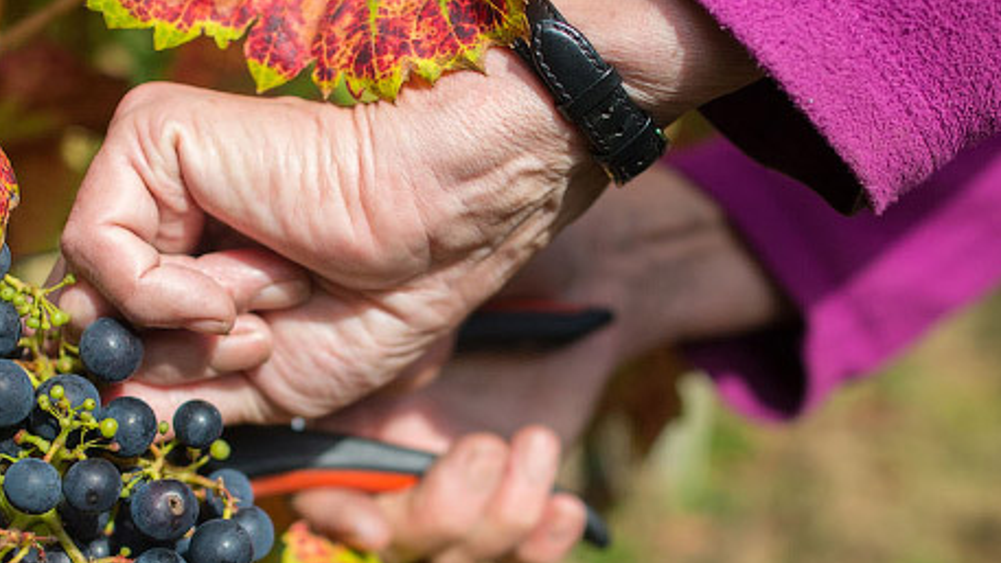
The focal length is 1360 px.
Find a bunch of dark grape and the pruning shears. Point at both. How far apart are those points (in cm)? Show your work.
Bunch of dark grape: at (7, 550), depth ≈ 29.0 cm
Pruning shears: at (401, 461), depth ≈ 38.9 cm
Difference in the image plane ≈ 8.5 cm
Depth difference = 38.9 − 29.0 = 9.9 cm
Straight-line distance = √(difference in the image plane² + depth difference²) = √(8.5² + 9.9²) = 13.0 cm
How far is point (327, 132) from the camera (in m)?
0.30
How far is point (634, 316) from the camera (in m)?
0.49
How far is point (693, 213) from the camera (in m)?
0.51
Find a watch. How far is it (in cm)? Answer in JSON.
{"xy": [588, 88], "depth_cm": 30.1}
